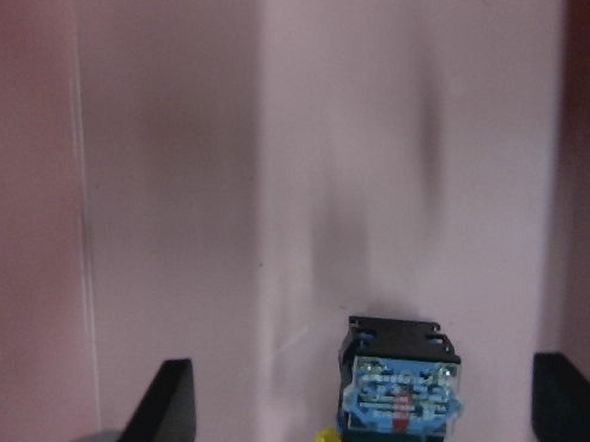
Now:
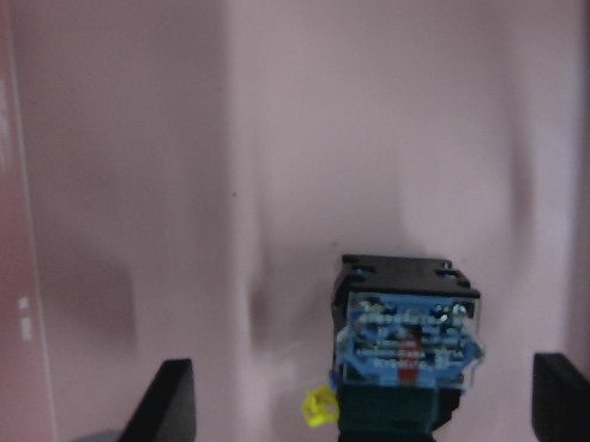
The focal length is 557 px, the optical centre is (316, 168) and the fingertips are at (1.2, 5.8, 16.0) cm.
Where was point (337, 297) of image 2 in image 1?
[344, 356]
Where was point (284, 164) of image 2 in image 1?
[303, 241]
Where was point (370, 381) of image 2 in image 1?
[369, 428]
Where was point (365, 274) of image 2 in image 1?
[368, 339]
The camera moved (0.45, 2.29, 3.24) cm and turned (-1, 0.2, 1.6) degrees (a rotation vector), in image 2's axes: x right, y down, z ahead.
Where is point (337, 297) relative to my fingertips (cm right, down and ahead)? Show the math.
Same point in image 1: (344, 356)
Lens distortion: small
With the camera's turn undone = (344, 356) rotated by (1, -0.2, -1.6) degrees = (347, 344)
Shift in y = 344 − 297 = 47 px
Pixels from centre = 344 − 168 = 176 px
Depth = (focal length × move down − pixels from centre × move ahead) ÷ shift = (557 × 2.29 − 176 × 3.24) ÷ 47 = (1275.53 − 570.24) ÷ 47 = 705.29 ÷ 47 = 15.0 cm
Right of the camera = (x − centre x) × depth ÷ focal length = (337 − 316) × 15.0 ÷ 557 = 0.6 cm
Down from the camera = (y − centre y) × depth ÷ focal length = (297 − 168) × 15.0 ÷ 557 = 3.5 cm
From the fingertips = (right, down, depth) − fingertips = (0.6, 3.5, 15.0) − (1.2, 5.8, 16.0) = (-0.6, -2.3, -1.0) cm
Would closing now pinch that exact spot? no
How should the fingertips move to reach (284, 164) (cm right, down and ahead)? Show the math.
Same point in image 1: (303, 241)
Lens distortion: small
With the camera's turn undone = (303, 241) rotated by (1, -0.2, -1.6) degrees = (303, 232)
Shift in y = 232 − 164 = 68 px
Pixels from centre = 232 − 168 = 64 px
Depth = (focal length × move down − pixels from centre × move ahead) ÷ shift = (557 × 2.29 − 64 × 3.24) ÷ 68 = (1275.53 − 207.36) ÷ 68 = 1068.17 ÷ 68 = 15.7 cm
Right of the camera = (x − centre x) × depth ÷ focal length = (284 − 316) × 15.7 ÷ 557 = -0.9 cm
Down from the camera = (y − centre y) × depth ÷ focal length = (164 − 168) × 15.7 ÷ 557 = -0.1 cm
From the fingertips = (right, down, depth) − fingertips = (-0.9, -0.1, 15.7) − (1.2, 5.8, 16.0) = (-2.1, -5.9, -0.3) cm
Would closing now pinch that exact spot? no
